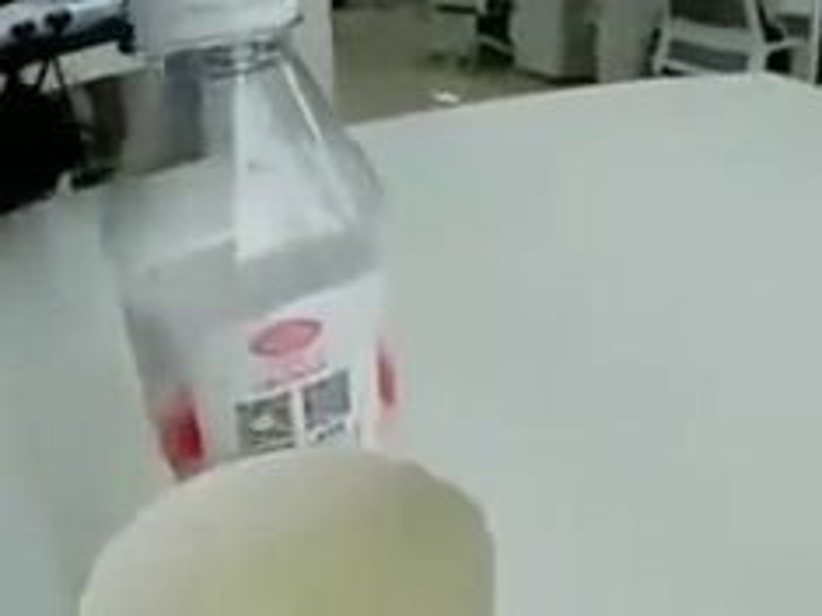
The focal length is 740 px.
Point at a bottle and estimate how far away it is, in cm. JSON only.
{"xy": [243, 208], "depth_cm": 13.1}
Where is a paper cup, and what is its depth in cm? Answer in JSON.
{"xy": [334, 582], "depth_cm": 14.2}
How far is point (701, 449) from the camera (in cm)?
24.5
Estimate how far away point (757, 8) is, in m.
1.995
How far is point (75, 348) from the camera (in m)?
0.348
